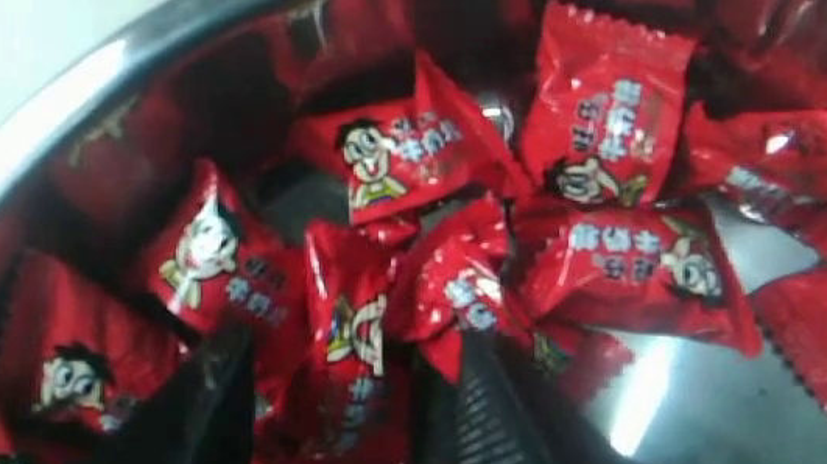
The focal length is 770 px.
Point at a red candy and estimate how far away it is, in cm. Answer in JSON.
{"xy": [600, 134], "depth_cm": 12.5}
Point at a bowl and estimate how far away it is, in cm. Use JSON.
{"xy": [263, 44], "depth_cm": 11.8}
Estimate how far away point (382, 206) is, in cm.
12.5
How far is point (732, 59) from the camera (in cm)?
13.4
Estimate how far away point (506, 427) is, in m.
0.09
